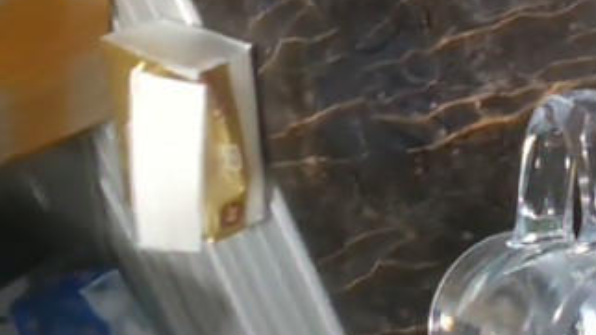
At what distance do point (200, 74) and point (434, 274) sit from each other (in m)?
0.178

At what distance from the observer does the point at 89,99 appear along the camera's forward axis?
618mm

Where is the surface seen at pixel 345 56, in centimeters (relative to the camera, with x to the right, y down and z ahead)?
(2.7, -6.2, 47.1)

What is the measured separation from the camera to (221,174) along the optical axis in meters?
0.519

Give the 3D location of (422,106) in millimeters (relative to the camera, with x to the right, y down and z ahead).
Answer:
(67, -33, 449)

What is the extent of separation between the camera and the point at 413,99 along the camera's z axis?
0.451 m

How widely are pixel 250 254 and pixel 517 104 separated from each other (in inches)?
10.17

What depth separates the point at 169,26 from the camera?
544 mm

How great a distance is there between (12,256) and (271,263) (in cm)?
29.6

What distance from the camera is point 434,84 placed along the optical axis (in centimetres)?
43.8

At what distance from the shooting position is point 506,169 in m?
0.429

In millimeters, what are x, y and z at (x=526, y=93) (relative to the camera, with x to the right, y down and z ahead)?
(112, -37, 404)

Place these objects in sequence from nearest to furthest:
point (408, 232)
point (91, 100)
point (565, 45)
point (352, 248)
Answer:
1. point (565, 45)
2. point (408, 232)
3. point (352, 248)
4. point (91, 100)

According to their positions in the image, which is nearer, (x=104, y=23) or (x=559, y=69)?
(x=559, y=69)

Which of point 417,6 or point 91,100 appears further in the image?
point 91,100

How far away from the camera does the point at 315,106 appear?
50.1 centimetres

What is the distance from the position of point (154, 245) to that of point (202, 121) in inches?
3.63

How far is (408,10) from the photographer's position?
432 mm

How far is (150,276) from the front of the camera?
0.703 meters

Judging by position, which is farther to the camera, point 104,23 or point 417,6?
point 104,23

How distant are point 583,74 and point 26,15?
339 mm

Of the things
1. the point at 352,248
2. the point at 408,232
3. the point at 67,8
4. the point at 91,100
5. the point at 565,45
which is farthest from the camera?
the point at 91,100
